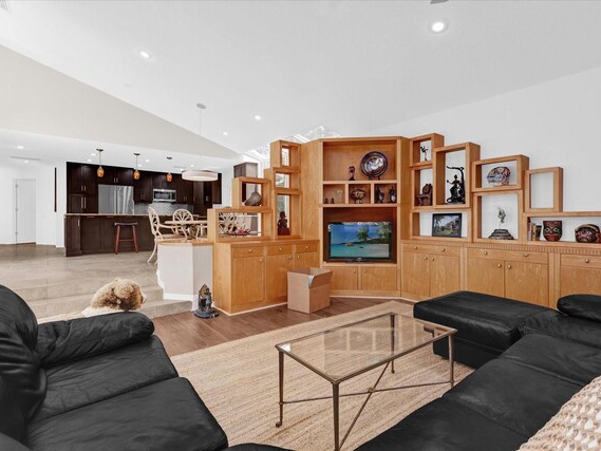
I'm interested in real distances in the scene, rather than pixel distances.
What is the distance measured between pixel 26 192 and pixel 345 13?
1153 cm

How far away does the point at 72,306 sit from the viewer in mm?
3738

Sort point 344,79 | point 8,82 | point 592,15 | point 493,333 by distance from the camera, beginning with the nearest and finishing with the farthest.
point 493,333
point 592,15
point 344,79
point 8,82

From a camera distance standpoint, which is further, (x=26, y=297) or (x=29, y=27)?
(x=29, y=27)

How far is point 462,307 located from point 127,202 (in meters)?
9.56

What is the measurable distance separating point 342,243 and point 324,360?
10.2 feet

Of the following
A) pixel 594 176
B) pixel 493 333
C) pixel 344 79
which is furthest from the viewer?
pixel 344 79

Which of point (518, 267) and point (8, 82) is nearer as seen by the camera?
point (518, 267)

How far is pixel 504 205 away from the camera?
4.02 m

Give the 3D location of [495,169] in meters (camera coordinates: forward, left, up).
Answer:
(3.91, -2.39, 0.69)

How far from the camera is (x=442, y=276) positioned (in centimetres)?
417

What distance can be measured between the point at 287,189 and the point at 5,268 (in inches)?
190

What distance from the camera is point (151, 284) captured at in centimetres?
448

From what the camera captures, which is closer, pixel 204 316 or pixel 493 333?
pixel 493 333

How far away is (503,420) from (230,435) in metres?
1.32

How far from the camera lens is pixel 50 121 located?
19.6 ft

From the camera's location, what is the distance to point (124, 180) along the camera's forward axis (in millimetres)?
9359

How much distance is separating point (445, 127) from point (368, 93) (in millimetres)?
1220

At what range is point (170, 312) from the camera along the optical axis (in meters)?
3.97

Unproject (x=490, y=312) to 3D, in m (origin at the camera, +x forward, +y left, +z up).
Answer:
(2.40, -1.43, -0.65)

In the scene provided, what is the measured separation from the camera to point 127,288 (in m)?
2.57

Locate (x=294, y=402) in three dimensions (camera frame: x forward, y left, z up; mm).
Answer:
(1926, 38, -1072)

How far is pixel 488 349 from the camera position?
228 cm
